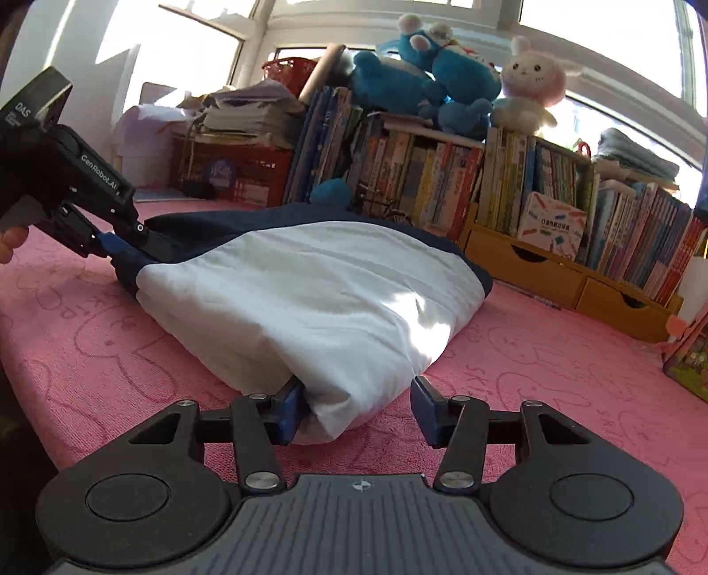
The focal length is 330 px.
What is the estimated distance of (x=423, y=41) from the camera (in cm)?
47.3

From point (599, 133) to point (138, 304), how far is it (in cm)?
85.2

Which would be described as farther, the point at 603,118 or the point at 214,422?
the point at 603,118

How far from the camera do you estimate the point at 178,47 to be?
56.2 centimetres

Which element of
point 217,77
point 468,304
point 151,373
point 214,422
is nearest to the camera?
point 214,422

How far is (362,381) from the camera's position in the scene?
0.122m

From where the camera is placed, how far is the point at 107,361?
0.144 m

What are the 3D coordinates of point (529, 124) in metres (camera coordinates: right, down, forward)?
(0.329, -0.354, 0.519)

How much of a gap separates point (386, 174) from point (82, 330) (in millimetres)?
584

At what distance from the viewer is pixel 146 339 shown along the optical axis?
6.84 inches

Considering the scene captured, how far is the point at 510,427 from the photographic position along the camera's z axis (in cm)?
8.5

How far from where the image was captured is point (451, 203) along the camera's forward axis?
596 mm

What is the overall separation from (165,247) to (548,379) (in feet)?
1.112

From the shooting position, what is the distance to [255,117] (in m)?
0.559

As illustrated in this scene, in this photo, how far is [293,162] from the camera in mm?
620

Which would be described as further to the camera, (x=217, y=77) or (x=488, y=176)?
(x=217, y=77)

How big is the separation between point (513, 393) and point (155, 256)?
0.924 ft

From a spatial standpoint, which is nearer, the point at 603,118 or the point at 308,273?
the point at 308,273

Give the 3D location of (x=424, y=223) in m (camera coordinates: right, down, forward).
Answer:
(0.122, -0.157, 0.624)

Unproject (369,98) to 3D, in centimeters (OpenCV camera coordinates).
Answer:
(1.6, -41.3, 57.3)

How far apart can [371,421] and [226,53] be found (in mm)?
1067

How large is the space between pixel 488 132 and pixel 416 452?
62.8 centimetres

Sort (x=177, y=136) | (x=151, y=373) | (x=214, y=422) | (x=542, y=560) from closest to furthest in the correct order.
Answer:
(x=542, y=560) → (x=214, y=422) → (x=151, y=373) → (x=177, y=136)
